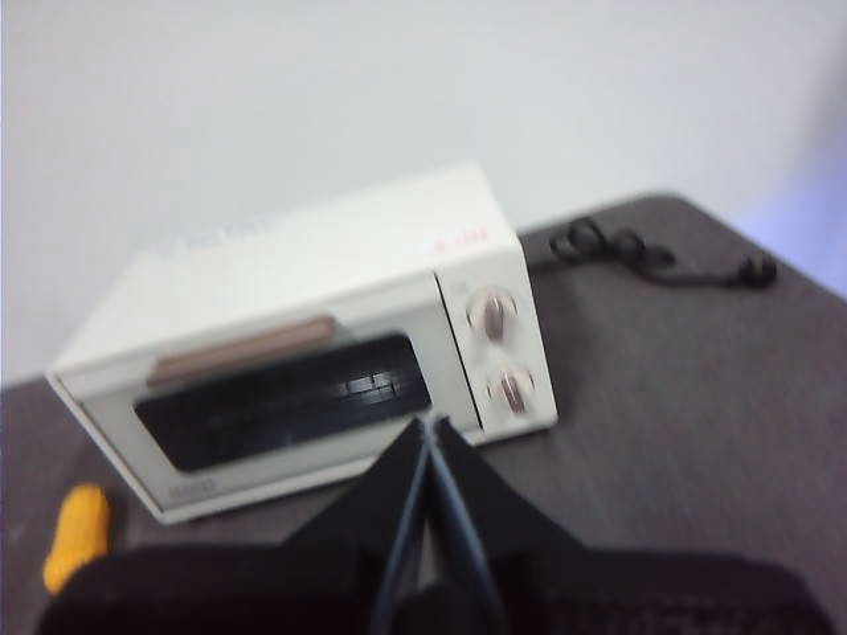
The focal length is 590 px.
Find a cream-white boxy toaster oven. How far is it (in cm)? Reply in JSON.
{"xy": [254, 360], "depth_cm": 42.2}
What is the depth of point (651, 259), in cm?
74.2
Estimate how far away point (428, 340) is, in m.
0.459
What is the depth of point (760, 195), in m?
0.964
